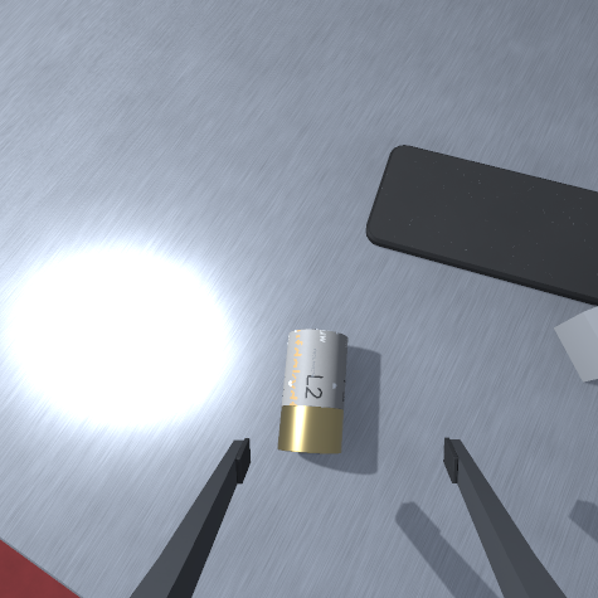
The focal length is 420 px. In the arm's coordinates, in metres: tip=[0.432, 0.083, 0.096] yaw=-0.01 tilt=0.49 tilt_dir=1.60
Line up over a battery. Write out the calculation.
Battery: pixel (314, 393)
Where the gripper would land: (349, 444)
Offset right in the picture ≈ -0.017 m
Offset up in the picture ≈ 0.025 m
Picture right, in the arm's axes = (cos(yaw), sin(yaw)) = (cos(-0.01), sin(-0.01)) = (1.000, -0.010)
Picture up, in the arm's axes = (-sin(yaw), cos(yaw)) = (0.010, 1.000)
Move = offset right × picture right + offset up × picture up = -0.017 × (1.000, -0.010) + 0.025 × (0.010, 1.000) = (-0.017, 0.025) m
Goal = tip + move = (0.432, 0.083) + (-0.017, 0.025) = (0.415, 0.108) m
Distance to move = √((-0.017)² + 0.025²) = 0.030 m
Lined up to begin with (within 0.02 m)? 0.030 ≥ 0.02, so no
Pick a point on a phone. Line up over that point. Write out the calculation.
Phone: pixel (500, 224)
Where the gripper would land: (349, 444)
Offset right in the picture ≈ 0.094 m
Offset up in the picture ≈ 0.130 m
Picture right, in the arm's axes = (cos(yaw), sin(yaw)) = (cos(-0.01), sin(-0.01)) = (1.000, -0.010)
Picture up, in the arm's axes = (-sin(yaw), cos(yaw)) = (0.010, 1.000)
Move = offset right × picture right + offset up × picture up = 0.094 × (1.000, -0.010) + 0.130 × (0.010, 1.000) = (0.095, 0.129) m
Goal = tip + move = (0.432, 0.083) + (0.095, 0.129) = (0.527, 0.212) m
Distance to move = √(0.095² + 0.129²) = 0.160 m
Lined up to begin with (within 0.02 m)? 0.160 ≥ 0.02, so no
